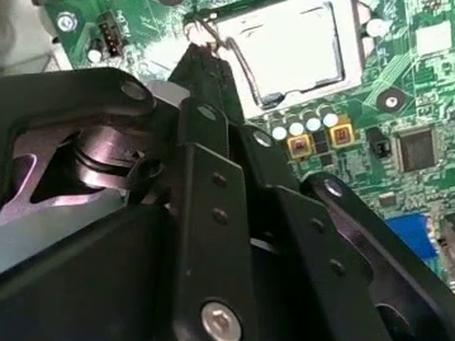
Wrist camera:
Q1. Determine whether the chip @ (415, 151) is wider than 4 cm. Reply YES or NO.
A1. NO

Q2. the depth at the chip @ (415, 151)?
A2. 22.7 cm

